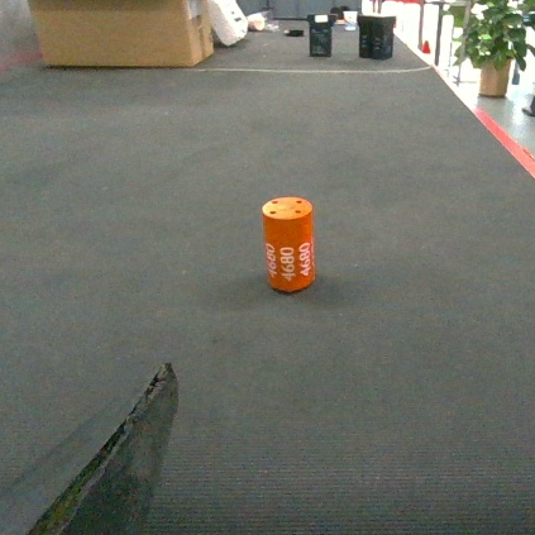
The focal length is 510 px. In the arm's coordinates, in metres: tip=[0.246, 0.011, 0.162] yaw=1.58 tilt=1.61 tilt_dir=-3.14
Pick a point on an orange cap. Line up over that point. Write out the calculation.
Orange cap: at (290, 243)
Where the gripper would land: below the image
Offset right in the image ≈ -0.051 m
Offset up in the image ≈ 0.310 m
Image right, in the arm's axes = (cos(yaw), sin(yaw)) = (cos(1.58), sin(1.58)) = (-0.009, 1.000)
Image up, in the arm's axes = (-sin(yaw), cos(yaw)) = (-1.000, -0.009)
Move = offset right × image right + offset up × image up = -0.051 × (-0.009, 1.000) + 0.310 × (-1.000, -0.009) = (-0.310, -0.054) m
New position = tip + move = (0.246, 0.011) + (-0.310, -0.054) = (-0.064, -0.043) m
Distance to move = √((-0.310)² + (-0.054)²) = 0.315 m
Already lined up (within 0.02 m)? 0.315 ≥ 0.02, so no
